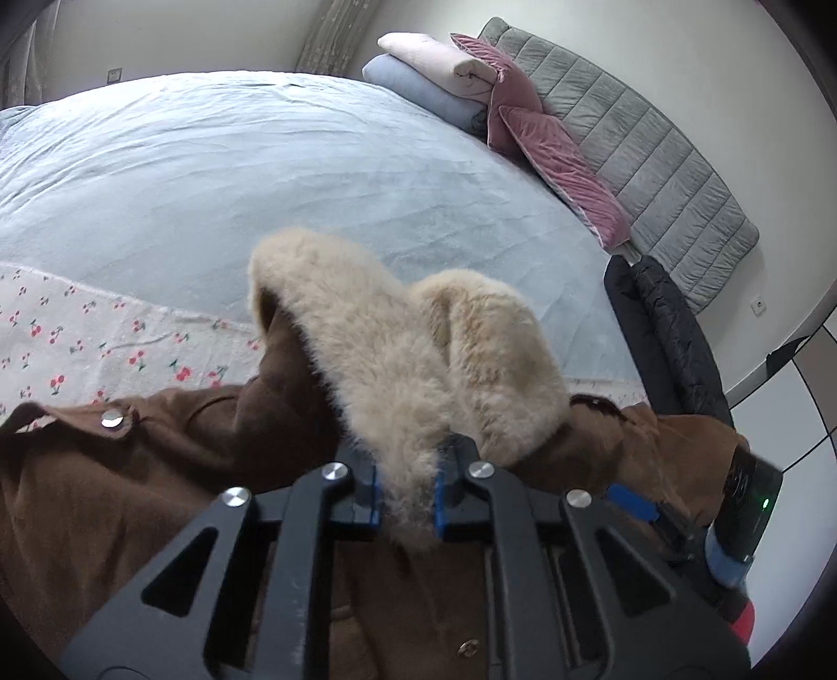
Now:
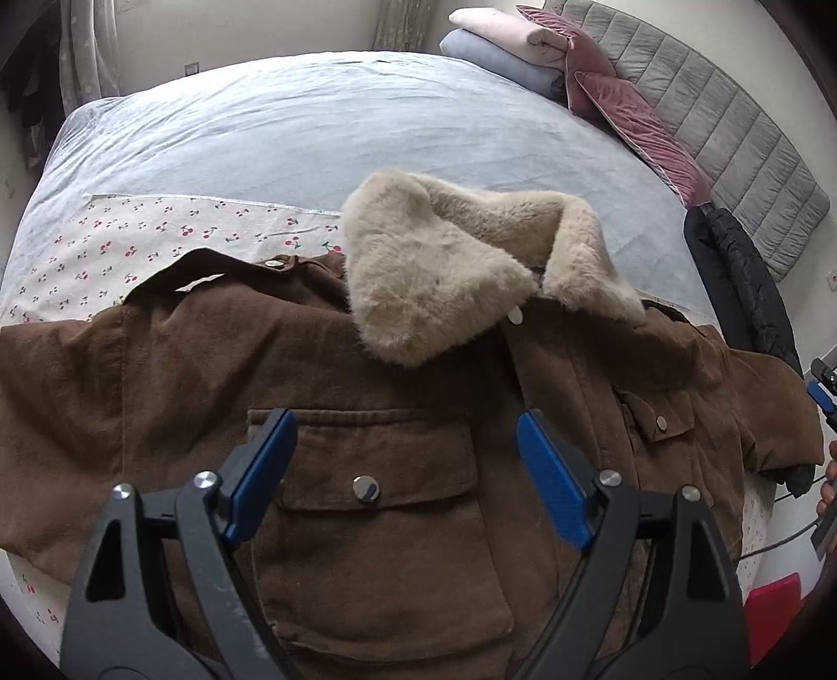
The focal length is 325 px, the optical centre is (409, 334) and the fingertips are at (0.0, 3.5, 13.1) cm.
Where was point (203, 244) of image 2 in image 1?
[48, 353]
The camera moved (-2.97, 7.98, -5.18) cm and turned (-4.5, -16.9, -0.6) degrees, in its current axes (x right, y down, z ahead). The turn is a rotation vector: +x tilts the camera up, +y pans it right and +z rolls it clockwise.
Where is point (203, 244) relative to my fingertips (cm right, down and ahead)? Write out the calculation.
In image 1: (48, 353)
Lens distortion: too large to triangulate
Depth by eye ≈ 23.7 cm
Right of the camera ≈ -18.3 cm
Down from the camera ≈ -8.0 cm
Offset = (right, down, depth) − fingertips = (-18.3, -8.0, 23.7) − (0.0, 3.5, 13.1) = (-18.3, -11.5, 10.6) cm
Between the fingers? no
